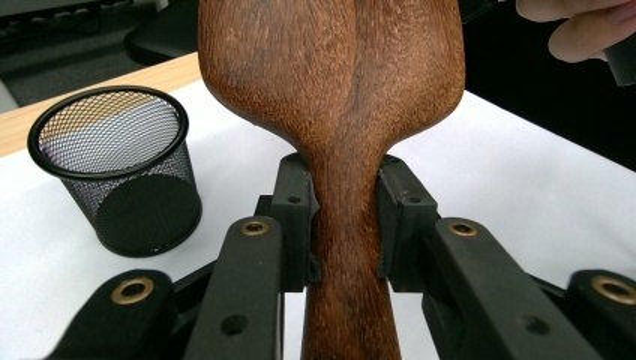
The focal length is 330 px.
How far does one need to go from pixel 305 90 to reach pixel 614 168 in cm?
46.5

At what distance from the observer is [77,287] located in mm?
228

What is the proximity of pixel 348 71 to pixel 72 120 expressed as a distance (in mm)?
214

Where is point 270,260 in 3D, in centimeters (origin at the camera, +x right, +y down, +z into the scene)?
(-0.9, 1.6, 6.3)

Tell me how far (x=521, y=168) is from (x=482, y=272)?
380 millimetres

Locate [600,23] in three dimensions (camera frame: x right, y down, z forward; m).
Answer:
(0.140, -0.077, 0.159)

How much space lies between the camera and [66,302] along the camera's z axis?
22.1cm

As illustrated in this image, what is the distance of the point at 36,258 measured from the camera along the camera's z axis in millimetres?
238

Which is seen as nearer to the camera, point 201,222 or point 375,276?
point 375,276

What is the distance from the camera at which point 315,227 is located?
0.301ft

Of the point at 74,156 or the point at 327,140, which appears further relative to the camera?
the point at 74,156

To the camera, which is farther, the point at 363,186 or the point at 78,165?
the point at 78,165

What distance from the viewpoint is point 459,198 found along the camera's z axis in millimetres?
334

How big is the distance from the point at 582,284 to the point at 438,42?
7.4 centimetres

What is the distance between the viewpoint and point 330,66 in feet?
0.303

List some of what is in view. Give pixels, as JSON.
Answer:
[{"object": "black mesh cup", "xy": [116, 170]}]

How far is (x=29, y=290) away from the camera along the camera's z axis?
0.223m

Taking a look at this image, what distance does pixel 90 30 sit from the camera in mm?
1633
